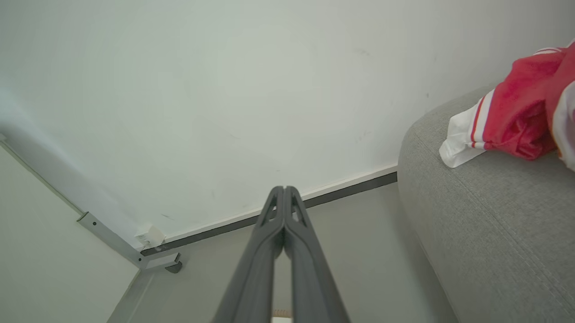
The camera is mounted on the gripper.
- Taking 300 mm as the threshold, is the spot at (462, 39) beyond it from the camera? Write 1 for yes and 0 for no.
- 1
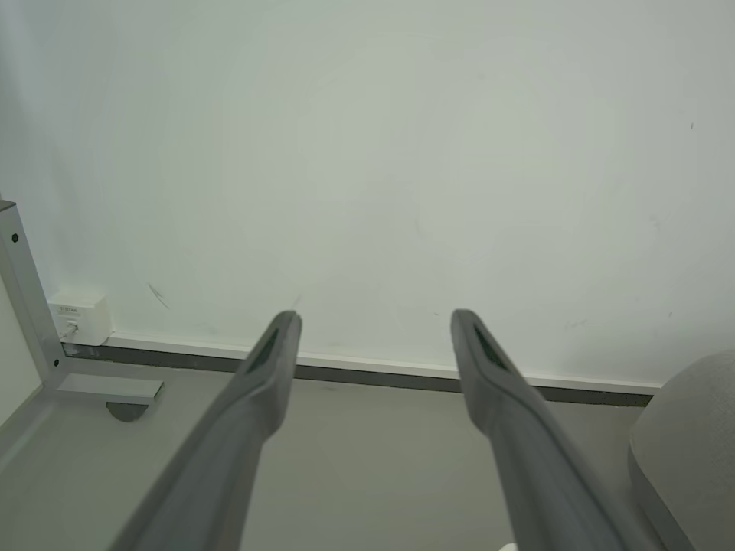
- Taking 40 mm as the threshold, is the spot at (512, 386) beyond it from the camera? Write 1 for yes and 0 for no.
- 1
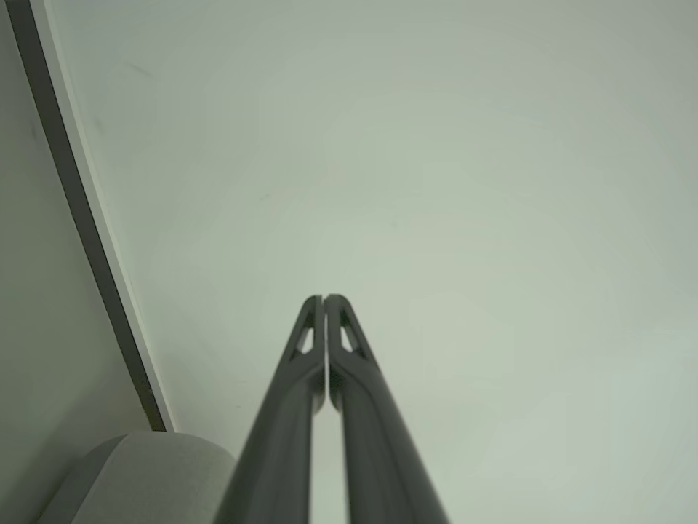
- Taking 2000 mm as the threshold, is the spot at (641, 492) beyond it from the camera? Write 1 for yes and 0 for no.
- 0
